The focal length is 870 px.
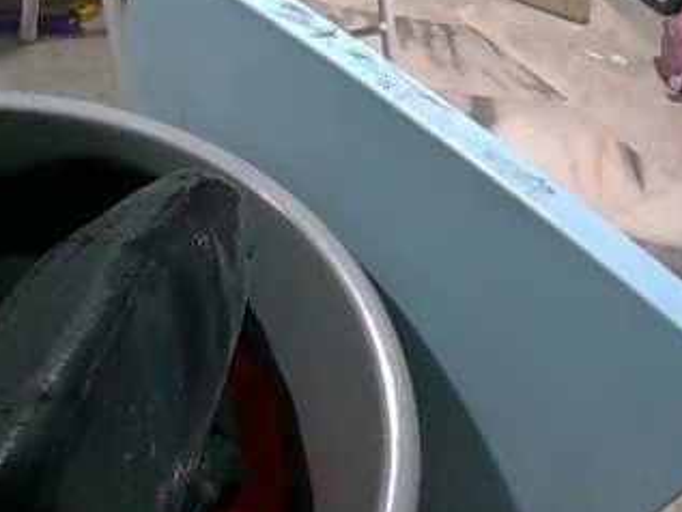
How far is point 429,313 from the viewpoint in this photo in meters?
0.42

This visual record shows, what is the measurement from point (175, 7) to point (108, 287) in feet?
1.38

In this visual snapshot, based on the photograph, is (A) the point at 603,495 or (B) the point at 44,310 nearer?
(B) the point at 44,310

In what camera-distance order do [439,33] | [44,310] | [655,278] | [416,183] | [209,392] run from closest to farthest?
[44,310] < [209,392] < [655,278] < [416,183] < [439,33]

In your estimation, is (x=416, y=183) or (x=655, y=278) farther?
(x=416, y=183)

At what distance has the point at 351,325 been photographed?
1.281ft

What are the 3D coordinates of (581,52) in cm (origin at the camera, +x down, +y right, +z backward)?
(-40.2, 47.8, -165.3)

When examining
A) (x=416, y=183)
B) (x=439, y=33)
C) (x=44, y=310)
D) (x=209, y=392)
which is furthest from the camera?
(x=439, y=33)

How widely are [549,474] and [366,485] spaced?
10.3 centimetres

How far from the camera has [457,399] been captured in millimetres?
430

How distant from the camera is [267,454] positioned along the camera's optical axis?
448mm

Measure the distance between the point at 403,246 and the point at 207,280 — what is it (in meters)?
0.33

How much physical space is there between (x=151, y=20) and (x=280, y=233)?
0.15 metres

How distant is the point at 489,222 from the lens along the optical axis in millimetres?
380

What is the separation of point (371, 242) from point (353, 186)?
0.03 meters

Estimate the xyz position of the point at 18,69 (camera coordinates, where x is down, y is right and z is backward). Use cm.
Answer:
(-27.6, -47.0, -132.7)

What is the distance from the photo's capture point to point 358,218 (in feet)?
1.42

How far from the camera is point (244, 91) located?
1.486 ft

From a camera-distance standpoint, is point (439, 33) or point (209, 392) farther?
point (439, 33)

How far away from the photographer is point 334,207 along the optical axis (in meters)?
0.44

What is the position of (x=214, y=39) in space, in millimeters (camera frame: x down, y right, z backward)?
(-112, -65, -454)

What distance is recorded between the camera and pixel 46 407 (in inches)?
2.59

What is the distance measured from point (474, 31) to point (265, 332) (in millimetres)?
1297
